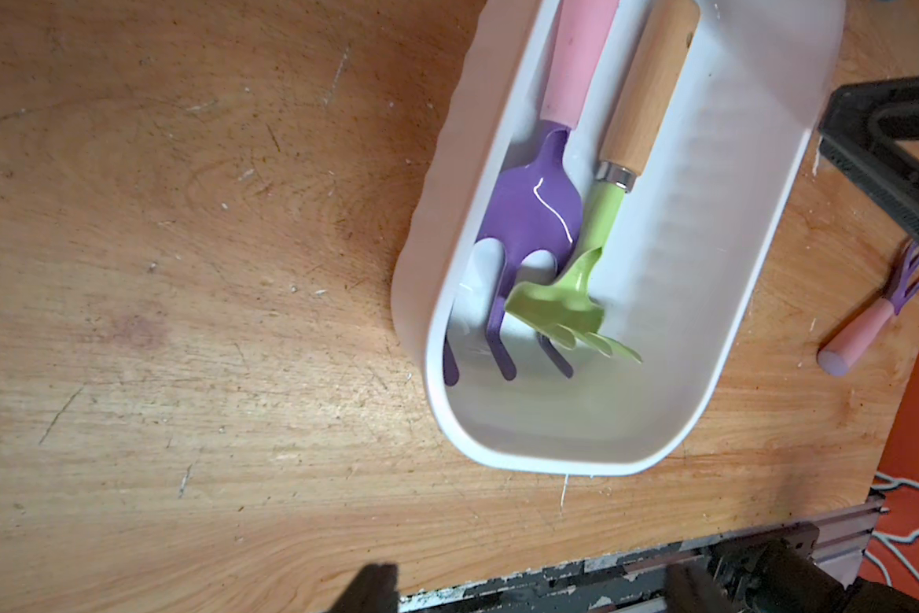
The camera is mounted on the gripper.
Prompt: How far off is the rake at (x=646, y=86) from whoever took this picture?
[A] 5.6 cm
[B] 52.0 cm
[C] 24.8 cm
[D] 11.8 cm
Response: C

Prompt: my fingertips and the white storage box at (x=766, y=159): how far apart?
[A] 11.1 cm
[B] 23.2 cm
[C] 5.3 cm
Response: B

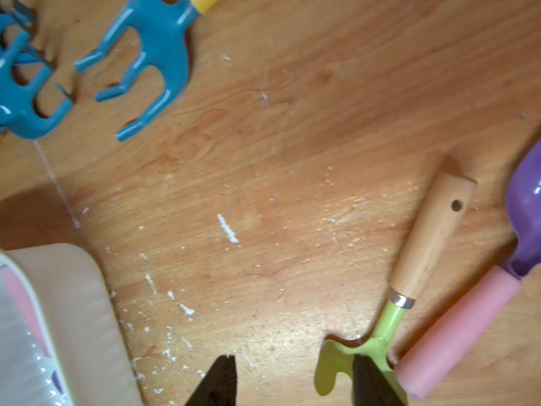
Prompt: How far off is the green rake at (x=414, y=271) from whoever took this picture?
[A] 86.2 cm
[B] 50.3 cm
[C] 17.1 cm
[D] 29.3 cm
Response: C

